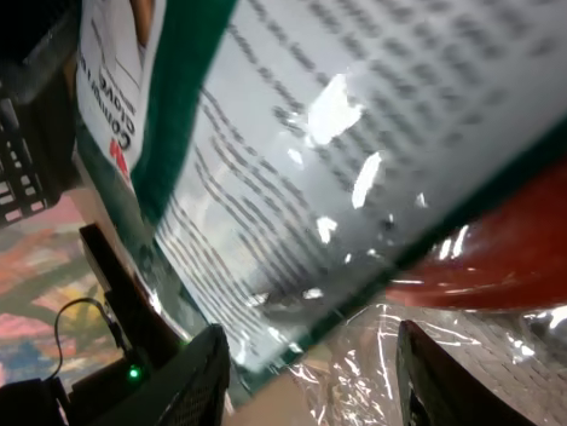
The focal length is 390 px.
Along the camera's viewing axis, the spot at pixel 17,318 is 41 in out.
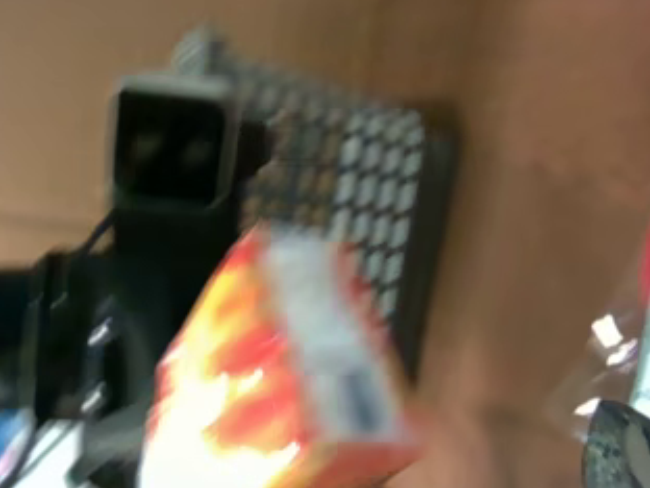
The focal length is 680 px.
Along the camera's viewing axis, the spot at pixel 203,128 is 9 in out.
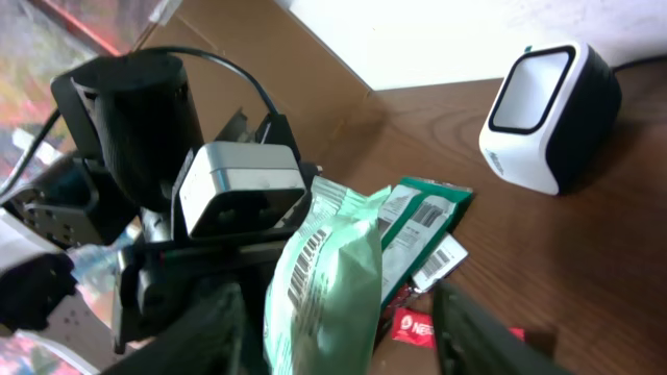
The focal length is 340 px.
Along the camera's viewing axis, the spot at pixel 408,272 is 15 in out.
